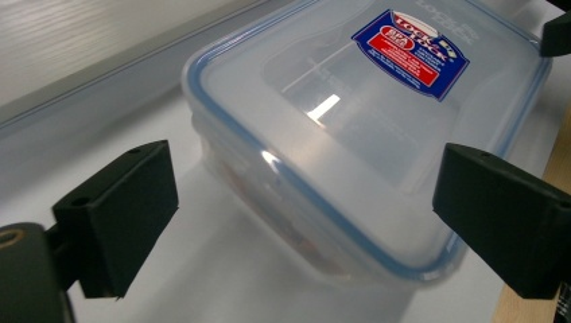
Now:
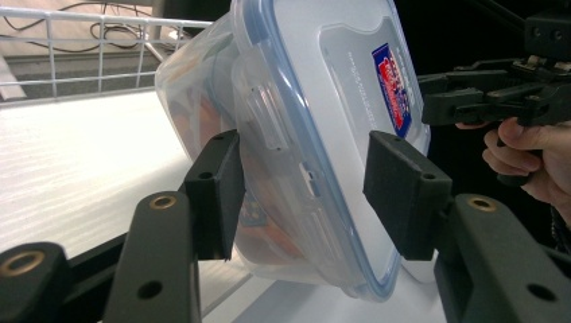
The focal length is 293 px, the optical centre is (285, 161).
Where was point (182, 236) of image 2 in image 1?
on the gripper
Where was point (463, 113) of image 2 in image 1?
moved
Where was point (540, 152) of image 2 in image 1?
out of view
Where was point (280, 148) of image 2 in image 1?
moved
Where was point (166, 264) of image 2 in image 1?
on the gripper
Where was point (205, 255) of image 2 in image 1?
on the gripper
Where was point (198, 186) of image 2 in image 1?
on the gripper
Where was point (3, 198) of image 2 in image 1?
out of view
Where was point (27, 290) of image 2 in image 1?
on the gripper
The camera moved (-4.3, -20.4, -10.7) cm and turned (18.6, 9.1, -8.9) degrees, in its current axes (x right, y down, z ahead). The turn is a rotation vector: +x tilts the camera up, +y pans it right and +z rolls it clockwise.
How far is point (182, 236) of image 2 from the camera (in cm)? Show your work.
In image 1: it moves with the camera, so can't triangulate
Estimated depth ~ 6.5 cm
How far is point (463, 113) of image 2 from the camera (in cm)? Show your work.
In image 1: it moved, so can't triangulate
Estimated depth ~ 21.5 cm
